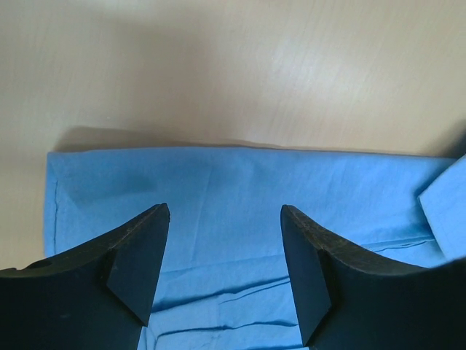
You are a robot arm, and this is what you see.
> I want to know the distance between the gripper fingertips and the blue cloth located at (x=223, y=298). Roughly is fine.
Approx. 12 cm.
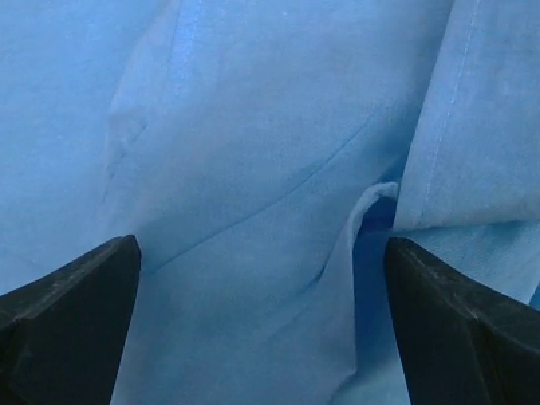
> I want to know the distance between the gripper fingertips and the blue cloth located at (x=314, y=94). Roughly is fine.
Approx. 5 cm.
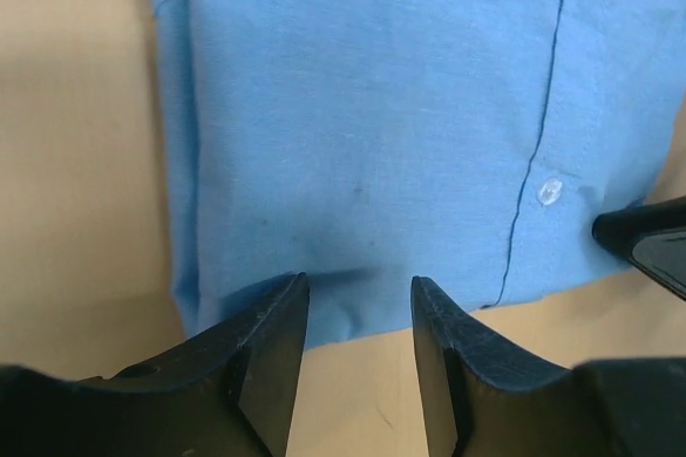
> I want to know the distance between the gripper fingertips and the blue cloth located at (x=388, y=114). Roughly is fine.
Approx. 6 cm.
